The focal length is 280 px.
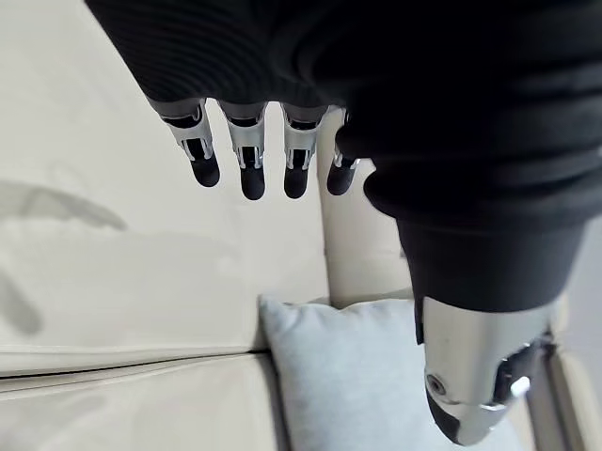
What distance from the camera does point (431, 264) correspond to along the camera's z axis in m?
0.066

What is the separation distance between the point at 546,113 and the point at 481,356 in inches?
2.36

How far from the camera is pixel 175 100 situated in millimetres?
90

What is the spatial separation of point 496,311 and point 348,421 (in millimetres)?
364

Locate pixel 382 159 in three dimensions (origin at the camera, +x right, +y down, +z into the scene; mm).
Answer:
(15, -16, 60)

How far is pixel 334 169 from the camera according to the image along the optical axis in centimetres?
15.8

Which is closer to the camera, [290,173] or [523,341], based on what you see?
[523,341]

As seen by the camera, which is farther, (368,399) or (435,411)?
(368,399)

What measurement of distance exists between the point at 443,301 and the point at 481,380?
0.030 metres

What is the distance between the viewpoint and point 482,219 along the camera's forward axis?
53 millimetres

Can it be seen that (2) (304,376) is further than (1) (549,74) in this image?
Yes

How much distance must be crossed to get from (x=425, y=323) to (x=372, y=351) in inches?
14.50

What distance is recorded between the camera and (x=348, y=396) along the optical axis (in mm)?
370

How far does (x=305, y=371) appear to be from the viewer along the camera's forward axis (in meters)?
0.384

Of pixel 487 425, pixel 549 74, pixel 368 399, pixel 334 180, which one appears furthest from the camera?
pixel 368 399

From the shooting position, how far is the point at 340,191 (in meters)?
0.169

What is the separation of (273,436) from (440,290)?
37.9 cm

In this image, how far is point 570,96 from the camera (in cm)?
4.1

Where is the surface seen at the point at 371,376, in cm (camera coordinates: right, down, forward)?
(8.5, 19.6, 39.1)

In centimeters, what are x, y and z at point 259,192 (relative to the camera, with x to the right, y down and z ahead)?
(-3.4, -2.8, 19.2)

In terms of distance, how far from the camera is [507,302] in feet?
0.204

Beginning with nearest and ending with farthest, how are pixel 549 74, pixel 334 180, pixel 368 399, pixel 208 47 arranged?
1. pixel 549 74
2. pixel 208 47
3. pixel 334 180
4. pixel 368 399

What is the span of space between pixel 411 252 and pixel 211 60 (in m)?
0.067
